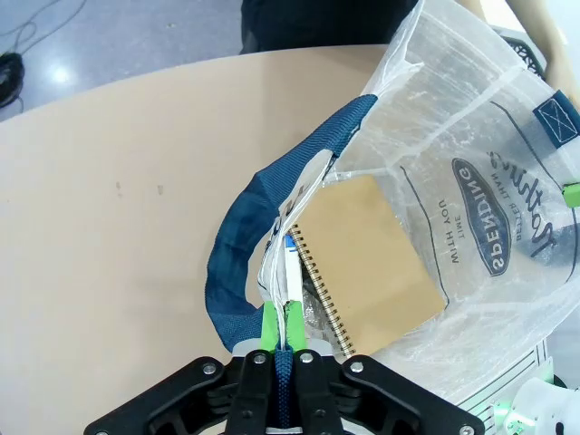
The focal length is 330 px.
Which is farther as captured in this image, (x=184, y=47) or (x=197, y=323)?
(x=184, y=47)

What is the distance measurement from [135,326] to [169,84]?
311 mm

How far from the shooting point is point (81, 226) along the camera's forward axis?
0.342 metres

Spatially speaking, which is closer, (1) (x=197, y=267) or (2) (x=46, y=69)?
(1) (x=197, y=267)

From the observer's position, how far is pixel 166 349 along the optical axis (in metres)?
0.334

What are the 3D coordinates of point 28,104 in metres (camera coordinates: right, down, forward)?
(-1.263, -0.595, 1.201)

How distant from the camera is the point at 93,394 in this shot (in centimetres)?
30.1

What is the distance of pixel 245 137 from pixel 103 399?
36.6 cm

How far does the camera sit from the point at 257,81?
0.426 metres

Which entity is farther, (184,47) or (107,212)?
(184,47)

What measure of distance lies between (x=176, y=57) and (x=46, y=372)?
1514mm

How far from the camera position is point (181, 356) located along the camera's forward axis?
1.101ft

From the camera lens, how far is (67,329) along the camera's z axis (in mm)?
312

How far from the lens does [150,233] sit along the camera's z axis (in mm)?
358

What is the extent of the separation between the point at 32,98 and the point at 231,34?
108.3 cm

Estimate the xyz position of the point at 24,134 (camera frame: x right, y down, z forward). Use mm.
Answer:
(-365, -127, 347)

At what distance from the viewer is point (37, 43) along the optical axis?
1.278m

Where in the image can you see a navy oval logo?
(489,220)
